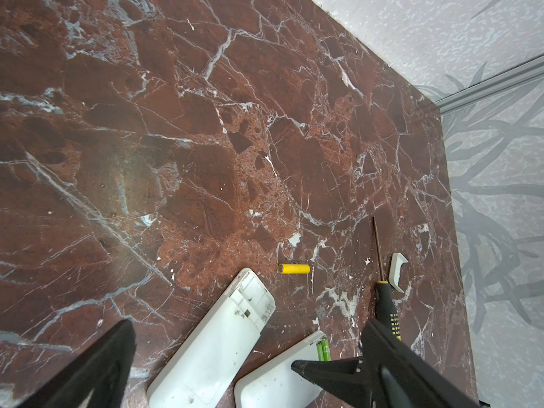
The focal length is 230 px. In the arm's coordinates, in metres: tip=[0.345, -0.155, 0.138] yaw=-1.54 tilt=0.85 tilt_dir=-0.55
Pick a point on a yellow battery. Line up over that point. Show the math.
Yellow battery: at (294, 269)
Where the gripper would land: (167, 294)
Offset right in the picture ≈ 0.142 m
Offset up in the picture ≈ 0.017 m
Picture right, in the arm's axes = (cos(yaw), sin(yaw)) = (cos(-1.54), sin(-1.54)) = (0.031, -1.000)
Picture up, in the arm's axes = (-sin(yaw), cos(yaw)) = (1.000, 0.031)
Move = offset right × picture right + offset up × picture up = 0.142 × (0.031, -1.000) + 0.017 × (1.000, 0.031) = (0.021, -0.141) m
New position = tip + move = (0.345, -0.155) + (0.021, -0.141) = (0.366, -0.296) m
Length of the move = √(0.021² + (-0.141)²) = 0.143 m
Lined up to begin with (within 0.02 m)? 0.143 ≥ 0.02, so no
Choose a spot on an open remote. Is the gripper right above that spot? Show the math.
Open remote: at (216, 339)
Where the gripper would land: (167, 294)
Offset right in the picture ≈ 0.040 m
Offset up in the picture ≈ -0.035 m
Picture right, in the arm's axes = (cos(yaw), sin(yaw)) = (cos(-1.54), sin(-1.54)) = (0.031, -1.000)
Picture up, in the arm's axes = (-sin(yaw), cos(yaw)) = (1.000, 0.031)
Move = offset right × picture right + offset up × picture up = 0.040 × (0.031, -1.000) + (-0.035) × (1.000, 0.031) = (-0.034, -0.041) m
New position = tip + move = (0.345, -0.155) + (-0.034, -0.041) = (0.311, -0.196) m
Length of the move = √((-0.034)² + (-0.041)²) = 0.053 m
Lined up (within 0.02 m)? 0.053 ≥ 0.02, so no
